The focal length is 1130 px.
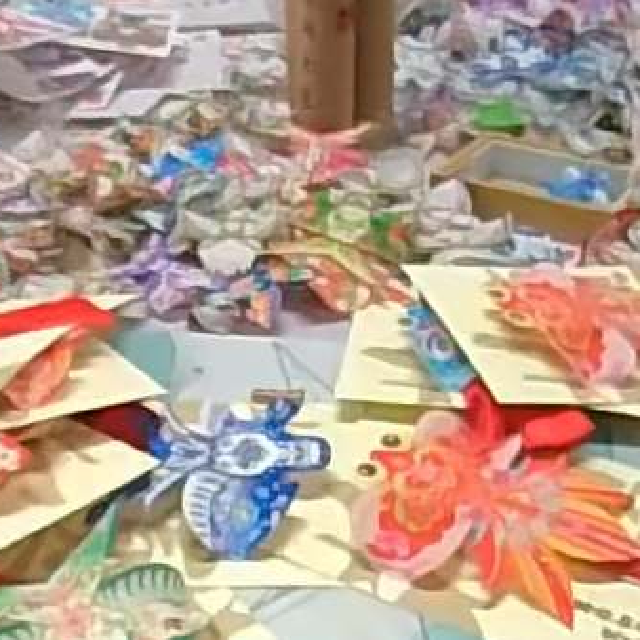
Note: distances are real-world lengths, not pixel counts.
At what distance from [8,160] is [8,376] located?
501 millimetres

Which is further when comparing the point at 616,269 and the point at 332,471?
the point at 616,269

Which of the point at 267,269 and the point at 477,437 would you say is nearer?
the point at 477,437

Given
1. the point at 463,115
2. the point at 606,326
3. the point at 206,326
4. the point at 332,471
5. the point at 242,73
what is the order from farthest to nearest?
the point at 242,73
the point at 463,115
the point at 206,326
the point at 606,326
the point at 332,471

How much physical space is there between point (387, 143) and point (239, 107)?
0.546 ft

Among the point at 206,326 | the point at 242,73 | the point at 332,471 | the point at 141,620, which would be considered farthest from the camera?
the point at 242,73

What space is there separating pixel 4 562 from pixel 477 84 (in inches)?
32.31

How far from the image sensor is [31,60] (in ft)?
4.077

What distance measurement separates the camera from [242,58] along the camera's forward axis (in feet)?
4.686

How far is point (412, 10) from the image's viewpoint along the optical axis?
1.436 meters

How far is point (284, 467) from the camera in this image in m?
0.683

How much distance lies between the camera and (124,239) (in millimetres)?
952

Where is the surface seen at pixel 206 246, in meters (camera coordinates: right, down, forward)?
(-0.093, -0.060, 0.922)

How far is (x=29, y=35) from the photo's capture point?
1249mm

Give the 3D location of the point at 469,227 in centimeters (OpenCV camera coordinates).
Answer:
(12.4, -7.7, 94.3)

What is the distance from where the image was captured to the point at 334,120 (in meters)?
1.118

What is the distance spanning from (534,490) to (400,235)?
1.034ft

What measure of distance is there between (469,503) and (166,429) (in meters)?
0.192

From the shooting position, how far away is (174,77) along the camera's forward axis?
135.8cm

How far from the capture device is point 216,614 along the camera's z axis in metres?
0.601

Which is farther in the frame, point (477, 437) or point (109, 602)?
point (477, 437)

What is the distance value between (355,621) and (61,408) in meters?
0.224

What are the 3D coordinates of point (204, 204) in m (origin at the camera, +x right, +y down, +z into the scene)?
(-0.101, -0.101, 0.985)
